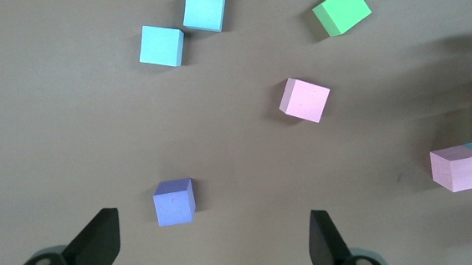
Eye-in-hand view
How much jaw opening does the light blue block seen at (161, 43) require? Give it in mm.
64
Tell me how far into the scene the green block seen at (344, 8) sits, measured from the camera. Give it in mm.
521
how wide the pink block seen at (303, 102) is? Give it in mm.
71
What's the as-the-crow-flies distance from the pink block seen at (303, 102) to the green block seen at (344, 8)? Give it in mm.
164
